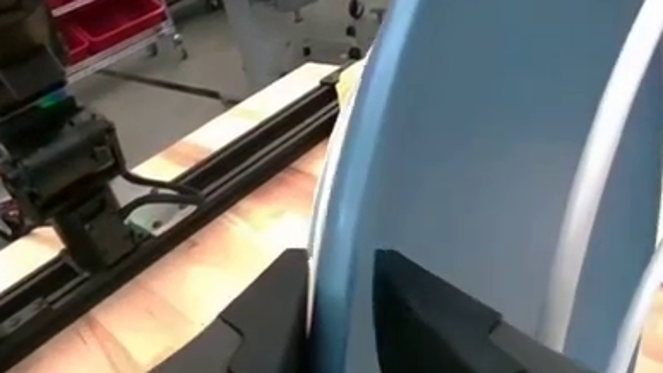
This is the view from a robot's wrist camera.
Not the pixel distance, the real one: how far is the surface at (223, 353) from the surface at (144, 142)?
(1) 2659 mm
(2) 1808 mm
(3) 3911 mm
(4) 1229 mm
1
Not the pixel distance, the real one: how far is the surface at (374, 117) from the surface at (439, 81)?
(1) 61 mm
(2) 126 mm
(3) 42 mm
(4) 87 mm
3
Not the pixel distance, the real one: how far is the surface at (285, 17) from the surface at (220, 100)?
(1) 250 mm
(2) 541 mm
2
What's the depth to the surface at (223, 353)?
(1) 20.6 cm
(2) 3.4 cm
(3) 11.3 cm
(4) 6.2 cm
4
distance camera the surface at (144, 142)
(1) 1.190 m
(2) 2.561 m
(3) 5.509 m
2
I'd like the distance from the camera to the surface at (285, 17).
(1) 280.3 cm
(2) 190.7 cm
1
